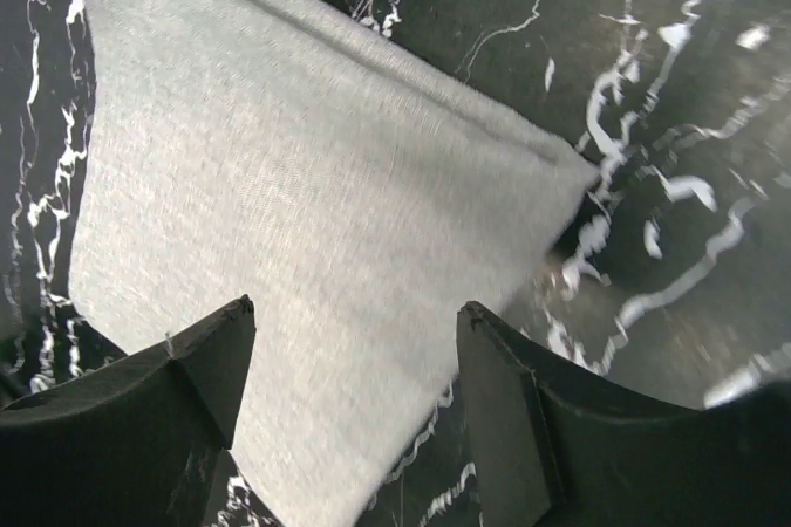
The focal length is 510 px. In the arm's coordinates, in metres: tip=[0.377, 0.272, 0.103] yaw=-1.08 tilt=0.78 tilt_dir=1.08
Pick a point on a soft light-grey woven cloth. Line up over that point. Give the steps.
Soft light-grey woven cloth: pixel (313, 180)
Where the gripper would land: (444, 252)
Offset right in the picture: about -0.065 m
Offset up in the picture: about 0.027 m
Picture right, in the arm's axes = (cos(yaw), sin(yaw)) = (cos(-1.08), sin(-1.08)) = (0.471, -0.882)
Picture up, in the arm's axes = (-sin(yaw), cos(yaw)) = (0.882, 0.471)
Move = offset right * picture right + offset up * picture up = -0.065 * (0.471, -0.882) + 0.027 * (0.882, 0.471) = (-0.007, 0.070) m
New position = tip + move = (0.377, 0.272) + (-0.007, 0.070) = (0.370, 0.342) m
Length of the move = sqrt((-0.007)^2 + 0.070^2) = 0.070 m
Lined up already (within 0.02 m)? 0.070 >= 0.02, so no
